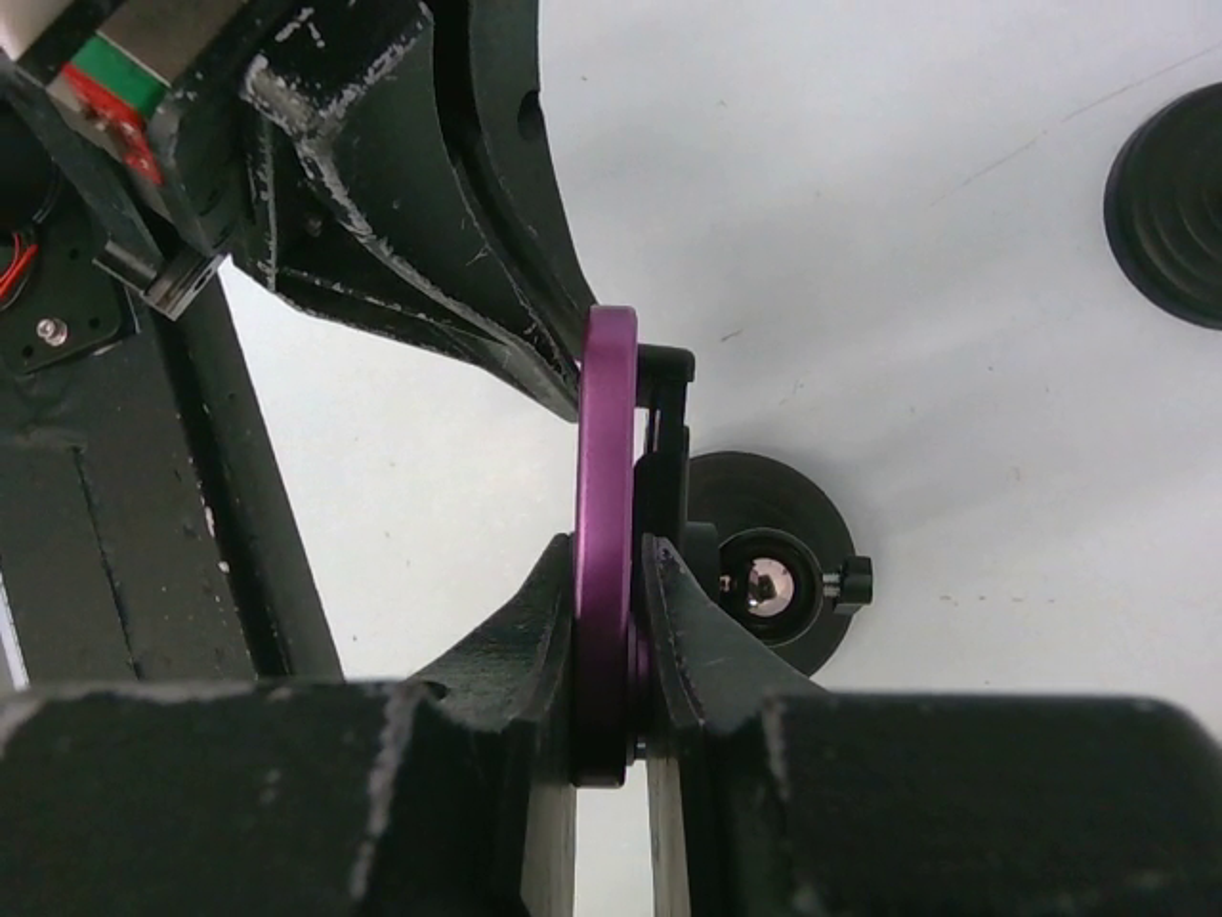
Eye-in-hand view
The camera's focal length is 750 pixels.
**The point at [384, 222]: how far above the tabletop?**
Around 9.7 inches

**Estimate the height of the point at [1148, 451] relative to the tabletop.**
Around 0.0 inches

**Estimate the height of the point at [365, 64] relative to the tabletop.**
Around 10.7 inches

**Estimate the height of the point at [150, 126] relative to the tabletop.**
Around 11.1 inches

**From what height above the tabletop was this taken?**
Around 14.1 inches

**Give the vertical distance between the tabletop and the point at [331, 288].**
Around 8.1 inches

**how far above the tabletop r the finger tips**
Around 8.2 inches

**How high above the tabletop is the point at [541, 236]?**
Around 8.5 inches

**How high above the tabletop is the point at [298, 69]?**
Around 10.9 inches

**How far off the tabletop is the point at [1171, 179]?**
Around 0.6 inches

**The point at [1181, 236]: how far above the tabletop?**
Around 0.6 inches

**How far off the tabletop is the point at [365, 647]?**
Around 0.0 inches

